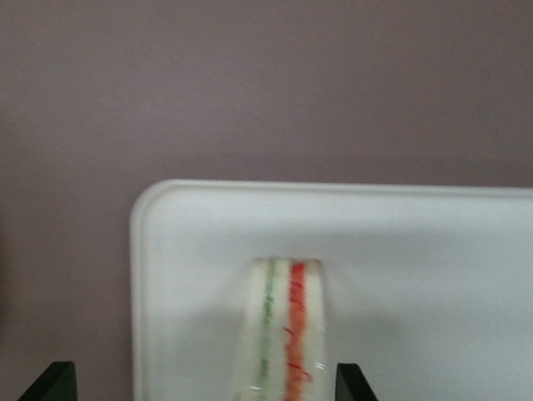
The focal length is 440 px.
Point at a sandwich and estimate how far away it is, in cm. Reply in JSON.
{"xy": [278, 375], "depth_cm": 28.7}
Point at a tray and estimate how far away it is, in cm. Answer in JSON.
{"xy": [466, 290], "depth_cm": 31.9}
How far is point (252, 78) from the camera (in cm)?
31.0
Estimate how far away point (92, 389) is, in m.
0.350
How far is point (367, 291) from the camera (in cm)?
32.4
